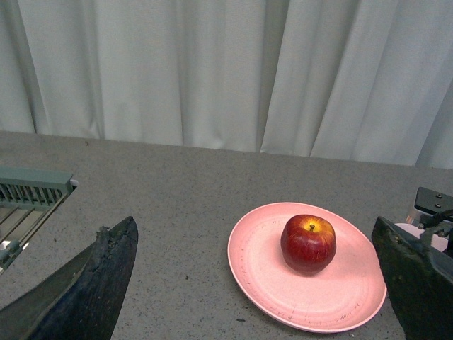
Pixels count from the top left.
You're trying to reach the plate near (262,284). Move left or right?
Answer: Right
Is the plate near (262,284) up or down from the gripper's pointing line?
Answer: Down
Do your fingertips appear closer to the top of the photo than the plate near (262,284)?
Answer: Yes
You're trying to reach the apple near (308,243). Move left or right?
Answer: Right
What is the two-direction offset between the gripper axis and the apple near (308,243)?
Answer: 9.9 centimeters right / 20.0 centimeters down
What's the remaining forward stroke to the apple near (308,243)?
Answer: 19.9 centimeters
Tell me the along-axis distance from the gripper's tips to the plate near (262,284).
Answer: 18.5 centimeters
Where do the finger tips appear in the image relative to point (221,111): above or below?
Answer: Below
